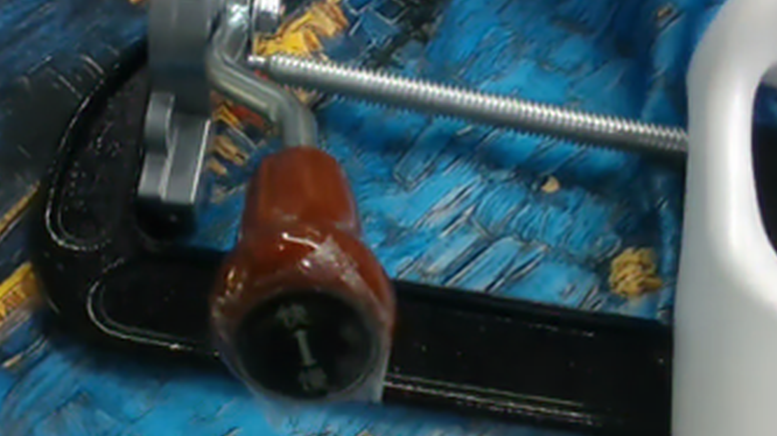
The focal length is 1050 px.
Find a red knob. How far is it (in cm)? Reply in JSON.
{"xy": [302, 301], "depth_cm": 21.9}
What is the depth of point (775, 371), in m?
0.320
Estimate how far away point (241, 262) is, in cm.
22.7
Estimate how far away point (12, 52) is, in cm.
45.2
